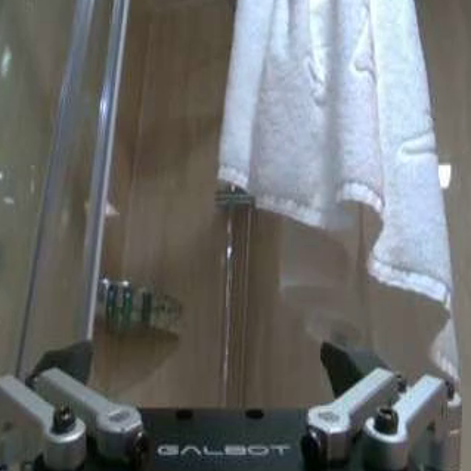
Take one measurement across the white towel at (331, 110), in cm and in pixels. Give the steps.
True span: about 26.1 cm
Endpoints: (224, 125), (429, 98)
Apparent span = sqrt((429 - 224)^2 + (125 - 98)^2) = 207 px
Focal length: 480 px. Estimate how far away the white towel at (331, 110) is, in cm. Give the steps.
Distance from the camera = focal length * true span / apparent span = 480 * 26.1 / 207 = 60.5 cm
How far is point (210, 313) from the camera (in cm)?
144.7
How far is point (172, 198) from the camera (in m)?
1.628
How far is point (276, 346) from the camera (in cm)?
133.9
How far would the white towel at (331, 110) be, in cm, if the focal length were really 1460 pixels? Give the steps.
Distance from the camera = focal length * true span / apparent span = 1460 * 26.1 / 207 = 184.1 cm
